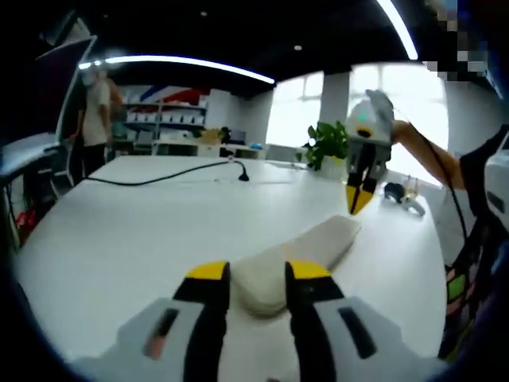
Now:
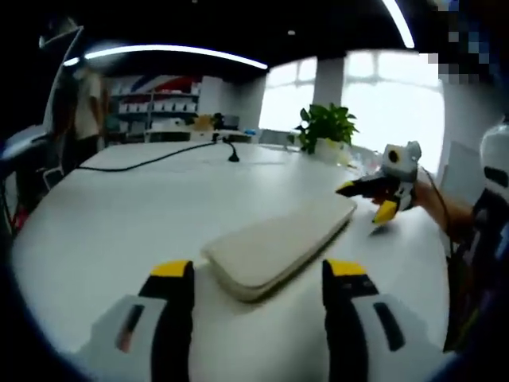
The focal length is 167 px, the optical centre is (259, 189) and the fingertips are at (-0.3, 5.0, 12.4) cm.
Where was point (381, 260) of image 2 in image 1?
[384, 278]
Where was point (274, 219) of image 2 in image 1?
[287, 243]
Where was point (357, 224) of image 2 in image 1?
[362, 244]
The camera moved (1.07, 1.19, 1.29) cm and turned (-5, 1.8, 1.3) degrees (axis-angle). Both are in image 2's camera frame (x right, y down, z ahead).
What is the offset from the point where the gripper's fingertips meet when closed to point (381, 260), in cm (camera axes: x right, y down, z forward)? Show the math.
Same point in image 1: (384, 278)
Lens distortion: too large to triangulate
Estimated depth ≈ 14.5 cm
Right of the camera ≈ 14.6 cm
Down from the camera ≈ 8.5 cm
From the fingertips = (right, down, depth) - fingertips = (14.6, 8.5, 14.5) - (-0.3, 5.0, 12.4) = (14.9, 3.5, 2.1) cm
Is that point where the fingertips would close? no
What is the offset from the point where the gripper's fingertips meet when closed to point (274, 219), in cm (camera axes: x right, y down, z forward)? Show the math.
Same point in image 1: (287, 243)
Lens distortion: small
Without the rotation = (287, 243) rotated by (5, -1.8, -1.3) degrees = (282, 227)
Disparity in x = 282 - 274 = 8 px, too small to triangulate
Estimated depth ≈ 16.6 cm
Right of the camera = (x - centre x) · depth / focal length = (274 - 259) · 16.6 / 167 = 1.5 cm
Down from the camera = (y - centre y) · depth / focal length = (219 - 189) · 16.6 / 167 = 3.0 cm
From the fingertips = (right, down, depth) - fingertips = (1.5, 3.0, 16.6) - (-0.3, 5.0, 12.4) = (1.8, -2.0, 4.2) cm
Is that point where the fingertips would close? no
